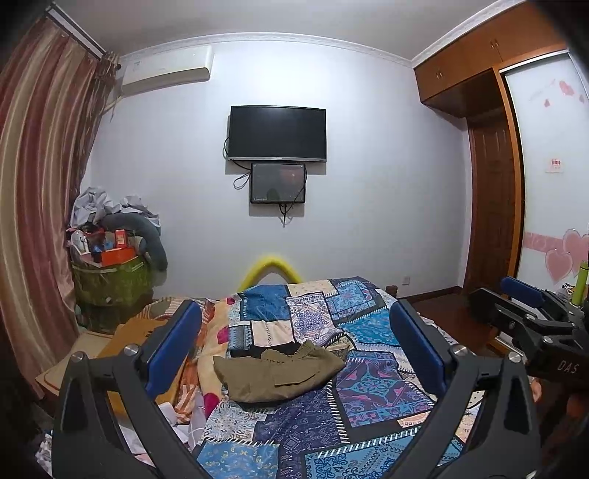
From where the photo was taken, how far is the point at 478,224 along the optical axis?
1.838 m

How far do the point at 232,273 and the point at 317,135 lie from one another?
1234mm

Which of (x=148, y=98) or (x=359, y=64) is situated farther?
(x=359, y=64)

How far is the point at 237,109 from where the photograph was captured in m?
1.447

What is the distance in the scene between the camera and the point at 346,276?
1.851 metres

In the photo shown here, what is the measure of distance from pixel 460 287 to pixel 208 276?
2.663m

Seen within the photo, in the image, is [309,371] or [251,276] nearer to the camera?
[309,371]

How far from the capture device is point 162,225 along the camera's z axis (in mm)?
1548

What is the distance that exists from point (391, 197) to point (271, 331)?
60.94 inches

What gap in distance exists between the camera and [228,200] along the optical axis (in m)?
1.612

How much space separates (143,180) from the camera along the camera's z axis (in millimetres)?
1468

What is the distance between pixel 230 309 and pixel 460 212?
243.5cm

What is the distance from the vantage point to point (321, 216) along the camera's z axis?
5.697 ft

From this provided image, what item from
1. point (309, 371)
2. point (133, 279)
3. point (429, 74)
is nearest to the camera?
point (309, 371)

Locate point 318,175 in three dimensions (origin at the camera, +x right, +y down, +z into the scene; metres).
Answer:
(0.176, -0.476, 1.686)

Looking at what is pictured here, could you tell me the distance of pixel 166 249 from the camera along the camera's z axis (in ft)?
5.173

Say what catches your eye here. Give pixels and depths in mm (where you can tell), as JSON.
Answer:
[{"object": "wardrobe", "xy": [493, 206]}, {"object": "TV", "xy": [278, 133], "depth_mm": 1524}, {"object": "blue patchwork bedspread", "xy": [368, 387], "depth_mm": 423}]

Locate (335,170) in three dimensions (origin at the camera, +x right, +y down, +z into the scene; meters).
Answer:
(0.312, -0.522, 1.703)
